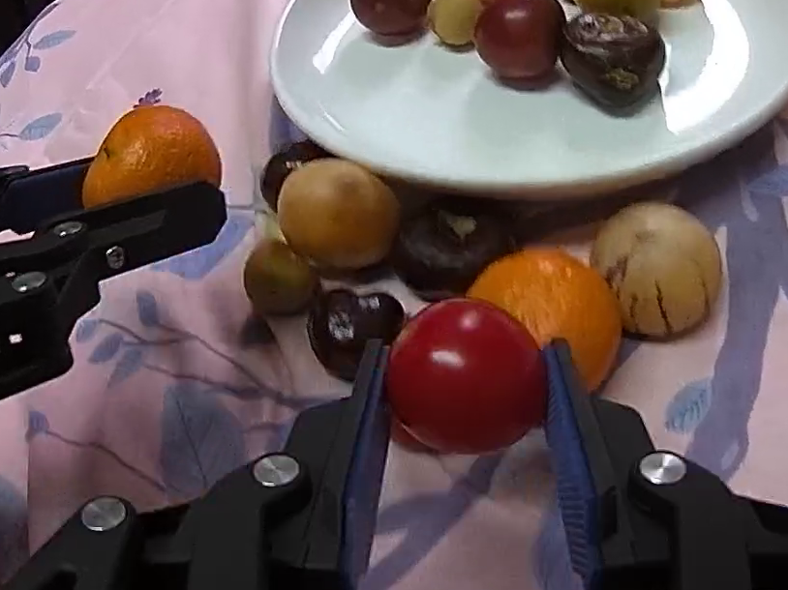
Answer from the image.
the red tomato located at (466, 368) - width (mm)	30
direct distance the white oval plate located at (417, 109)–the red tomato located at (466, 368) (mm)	174
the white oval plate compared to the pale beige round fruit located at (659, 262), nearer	pale beige round fruit
